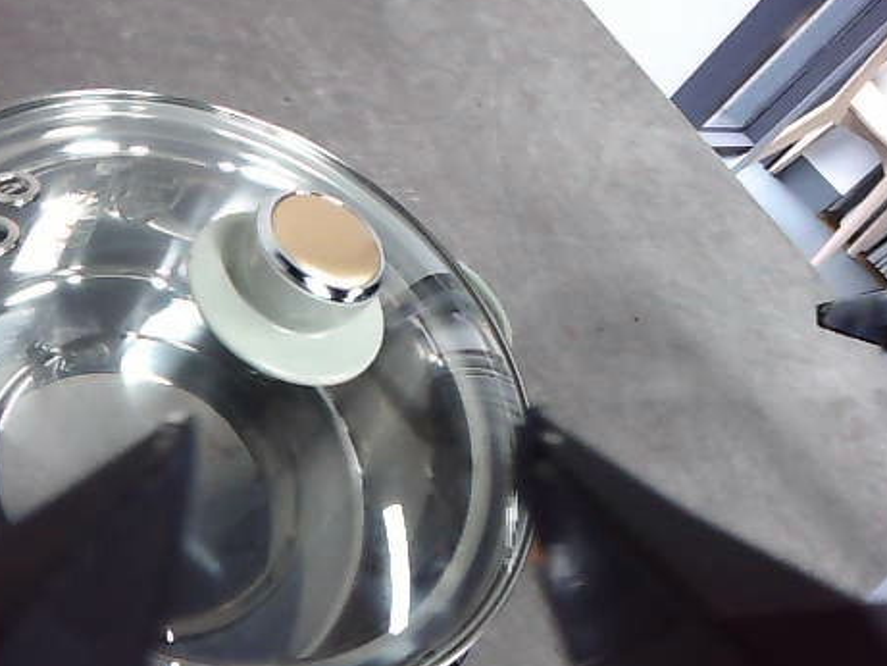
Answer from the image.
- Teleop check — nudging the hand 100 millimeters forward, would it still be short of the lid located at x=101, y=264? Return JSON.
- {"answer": true}
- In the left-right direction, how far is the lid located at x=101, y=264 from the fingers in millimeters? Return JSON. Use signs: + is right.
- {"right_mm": -105}
